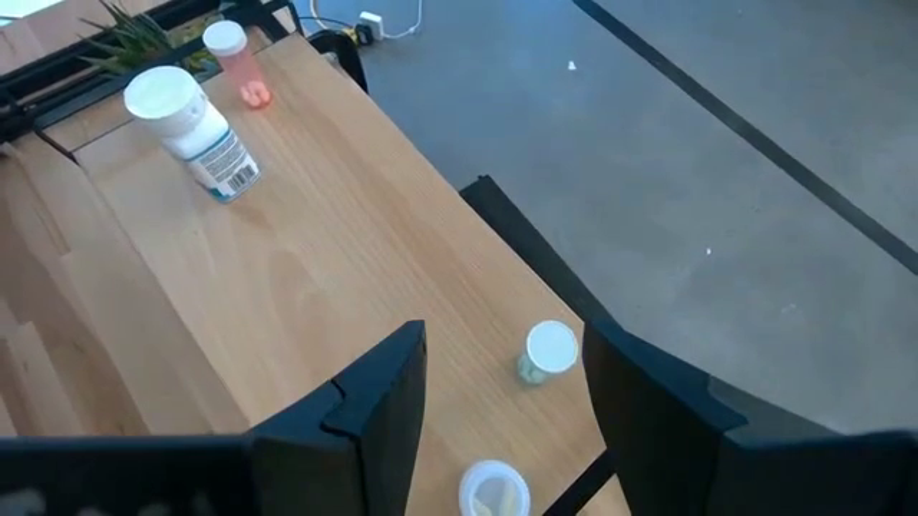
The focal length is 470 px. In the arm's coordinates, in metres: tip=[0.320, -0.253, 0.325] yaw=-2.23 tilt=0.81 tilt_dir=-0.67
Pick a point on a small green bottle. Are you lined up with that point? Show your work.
Small green bottle: at (545, 351)
Where the gripper would land if lowered vertically: (482, 426)
Gap right in the picture ≈ 0.029 m
Gap up in the picture ≈ 0.029 m
Picture right, in the arm's axes = (cos(yaw), sin(yaw)) = (cos(-2.23), sin(-2.23)) = (-0.612, -0.790)
Picture up, in the arm's axes = (-sin(yaw), cos(yaw)) = (0.790, -0.612)
Move = gap right · picture right + gap up · picture up = 0.029 · (-0.612, -0.790) + 0.029 · (0.790, -0.612) = (0.005, -0.041) m
Goal = tip + move = (0.320, -0.253) + (0.005, -0.041) = (0.325, -0.294) m
Length of the move = √(0.005² + (-0.041)²) = 0.041 m
Lined up (within 0.02 m)? 0.041 ≥ 0.02, so no
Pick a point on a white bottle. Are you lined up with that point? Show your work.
White bottle: at (188, 121)
Where the gripper would land if lowered vertically: (482, 426)
Gap right in the picture ≈ -0.172 m
Gap up in the picture ≈ 0.157 m
Picture right, in the arm's axes = (cos(yaw), sin(yaw)) = (cos(-2.23), sin(-2.23)) = (-0.612, -0.790)
Picture up, in the arm's axes = (-sin(yaw), cos(yaw)) = (0.790, -0.612)
Move = gap right · picture right + gap up · picture up = -0.172 · (-0.612, -0.790) + 0.157 · (0.790, -0.612) = (0.229, 0.040) m
Goal = tip + move = (0.320, -0.253) + (0.229, 0.040) = (0.549, -0.213) m
Length of the move = √(0.229² + 0.040²) = 0.232 m
Lined up (within 0.02 m)? 0.232 ≥ 0.02, so no
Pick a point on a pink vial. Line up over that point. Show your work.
Pink vial: at (231, 50)
Where the gripper would land if lowered vertically: (482, 426)
Gap right in the picture ≈ -0.170 m
Gap up in the picture ≈ 0.231 m
Picture right, in the arm's axes = (cos(yaw), sin(yaw)) = (cos(-2.23), sin(-2.23)) = (-0.612, -0.790)
Picture up, in the arm's axes = (-sin(yaw), cos(yaw)) = (0.790, -0.612)
Move = gap right · picture right + gap up · picture up = -0.170 · (-0.612, -0.790) + 0.231 · (0.790, -0.612) = (0.287, -0.007) m
Goal = tip + move = (0.320, -0.253) + (0.287, -0.007) = (0.607, -0.260) m
Length of the move = √(0.287² + (-0.007)²) = 0.287 m
Already lined up (within 0.02 m)? 0.287 ≥ 0.02, so no
